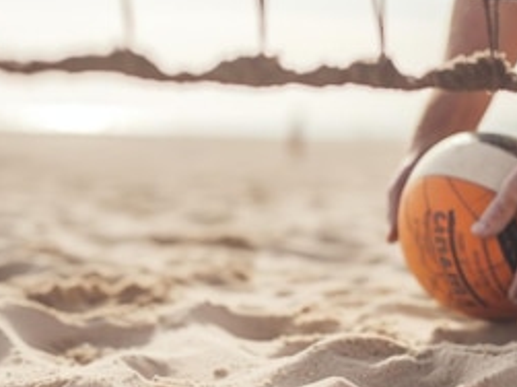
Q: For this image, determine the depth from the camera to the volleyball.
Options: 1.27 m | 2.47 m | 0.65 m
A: 1.27 m
